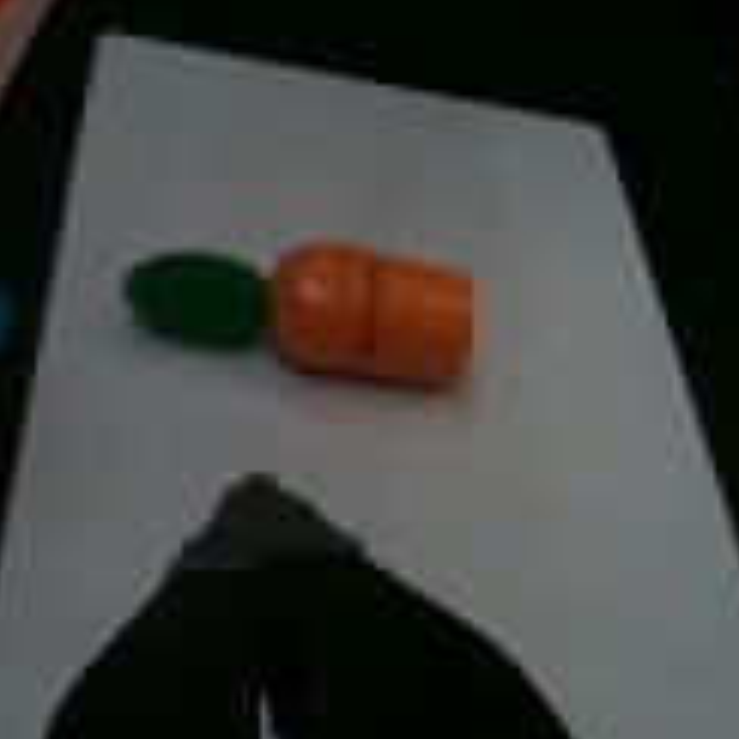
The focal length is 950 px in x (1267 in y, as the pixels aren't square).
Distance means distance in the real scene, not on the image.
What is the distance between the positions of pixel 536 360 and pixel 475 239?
6.3cm

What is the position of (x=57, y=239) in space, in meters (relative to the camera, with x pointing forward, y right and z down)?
(0.401, -0.136, -0.043)

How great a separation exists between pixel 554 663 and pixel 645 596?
0.048 metres

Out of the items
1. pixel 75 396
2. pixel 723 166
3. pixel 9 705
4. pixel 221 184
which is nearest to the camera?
pixel 9 705

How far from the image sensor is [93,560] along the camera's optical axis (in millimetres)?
313

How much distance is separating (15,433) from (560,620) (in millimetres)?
204

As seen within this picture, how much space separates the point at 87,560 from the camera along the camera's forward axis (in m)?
0.313

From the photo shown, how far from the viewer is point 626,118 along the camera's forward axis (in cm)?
56.4

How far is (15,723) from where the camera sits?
275 mm

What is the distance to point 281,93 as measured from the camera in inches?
19.65

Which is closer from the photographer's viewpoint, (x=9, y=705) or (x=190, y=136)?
(x=9, y=705)

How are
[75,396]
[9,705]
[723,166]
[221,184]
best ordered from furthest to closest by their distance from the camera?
1. [723,166]
2. [221,184]
3. [75,396]
4. [9,705]

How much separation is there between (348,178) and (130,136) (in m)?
0.107

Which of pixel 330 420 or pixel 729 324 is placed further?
pixel 729 324

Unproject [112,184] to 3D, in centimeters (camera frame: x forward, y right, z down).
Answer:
(42.5, -11.8, -6.4)

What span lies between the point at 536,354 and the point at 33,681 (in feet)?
0.787

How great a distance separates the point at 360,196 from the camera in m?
0.463

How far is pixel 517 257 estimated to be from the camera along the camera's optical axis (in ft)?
1.522

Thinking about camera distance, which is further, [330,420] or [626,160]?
[626,160]

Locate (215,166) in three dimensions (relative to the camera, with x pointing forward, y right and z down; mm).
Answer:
(451, -74, -73)

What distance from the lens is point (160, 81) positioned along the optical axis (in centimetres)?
48.1

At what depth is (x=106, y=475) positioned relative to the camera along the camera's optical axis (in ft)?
1.097

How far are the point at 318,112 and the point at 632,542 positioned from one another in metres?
0.228
